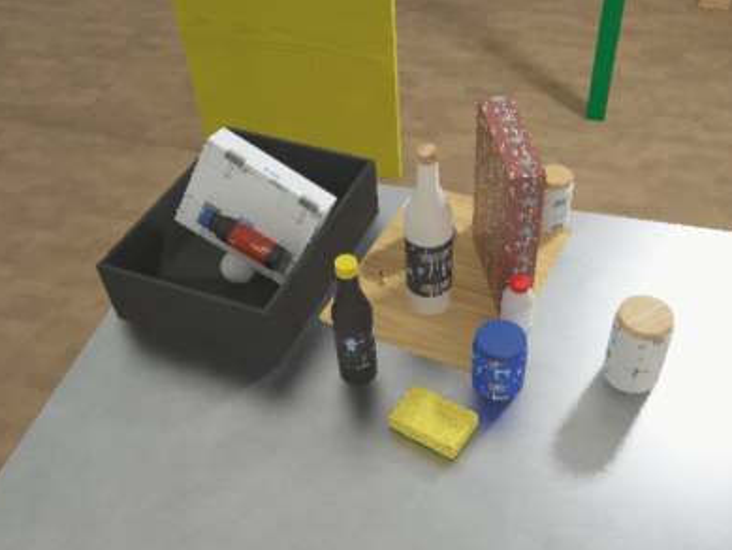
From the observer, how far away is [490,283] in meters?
1.37

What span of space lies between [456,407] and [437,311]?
0.22 m

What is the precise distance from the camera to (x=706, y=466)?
3.616 feet

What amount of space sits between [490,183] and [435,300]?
0.682ft

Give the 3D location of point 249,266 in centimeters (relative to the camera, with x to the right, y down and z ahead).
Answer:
(-19.5, -1.3, 139.5)

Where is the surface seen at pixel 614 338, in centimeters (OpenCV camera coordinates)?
(36.1, 9.1, 115.8)

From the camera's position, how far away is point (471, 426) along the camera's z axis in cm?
114.7

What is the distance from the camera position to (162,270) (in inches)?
57.42

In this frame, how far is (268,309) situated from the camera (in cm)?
121.2

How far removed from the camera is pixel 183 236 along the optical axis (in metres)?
1.49

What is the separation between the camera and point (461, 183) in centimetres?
294.4

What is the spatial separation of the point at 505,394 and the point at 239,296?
48.9cm

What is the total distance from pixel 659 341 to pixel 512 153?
34.0 centimetres

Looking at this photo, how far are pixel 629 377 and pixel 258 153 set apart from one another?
2.220ft

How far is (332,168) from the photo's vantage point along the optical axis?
1.50 metres

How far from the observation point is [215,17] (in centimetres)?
274.0

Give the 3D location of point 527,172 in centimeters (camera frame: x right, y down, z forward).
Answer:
(22.8, -14.4, 114.2)
